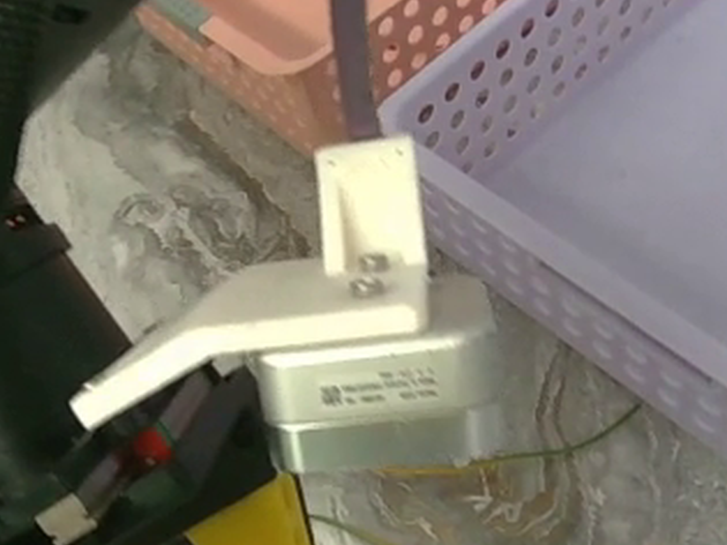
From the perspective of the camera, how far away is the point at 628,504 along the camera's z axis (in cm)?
33.9

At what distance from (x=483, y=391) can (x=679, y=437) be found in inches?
8.74

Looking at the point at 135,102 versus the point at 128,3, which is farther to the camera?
the point at 135,102

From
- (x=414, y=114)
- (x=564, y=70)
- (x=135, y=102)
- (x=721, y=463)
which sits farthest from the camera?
(x=135, y=102)

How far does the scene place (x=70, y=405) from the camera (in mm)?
165

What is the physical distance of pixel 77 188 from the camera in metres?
0.49

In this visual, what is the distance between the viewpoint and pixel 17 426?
0.522ft

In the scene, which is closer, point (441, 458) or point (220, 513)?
point (441, 458)

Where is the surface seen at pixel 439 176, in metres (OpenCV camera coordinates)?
(0.027, -0.034, 0.337)

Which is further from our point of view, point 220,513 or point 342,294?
point 220,513

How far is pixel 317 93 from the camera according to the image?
0.40m

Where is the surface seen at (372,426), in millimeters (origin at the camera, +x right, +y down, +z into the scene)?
(1, 27, 158)

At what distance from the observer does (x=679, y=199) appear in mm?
409

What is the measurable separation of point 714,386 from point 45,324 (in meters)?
0.22

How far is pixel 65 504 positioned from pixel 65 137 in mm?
409

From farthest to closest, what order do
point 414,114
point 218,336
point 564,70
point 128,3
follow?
point 564,70
point 414,114
point 218,336
point 128,3

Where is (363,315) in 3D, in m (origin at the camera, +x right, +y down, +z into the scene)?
(0.000, 0.007, 0.153)

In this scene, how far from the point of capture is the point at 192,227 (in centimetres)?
45.8

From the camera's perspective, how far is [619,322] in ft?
1.04

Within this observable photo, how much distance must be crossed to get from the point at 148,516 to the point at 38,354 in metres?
0.04

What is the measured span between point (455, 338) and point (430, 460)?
0.078 feet

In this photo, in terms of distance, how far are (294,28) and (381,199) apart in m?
0.38

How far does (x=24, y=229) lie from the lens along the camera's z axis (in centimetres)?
17.7
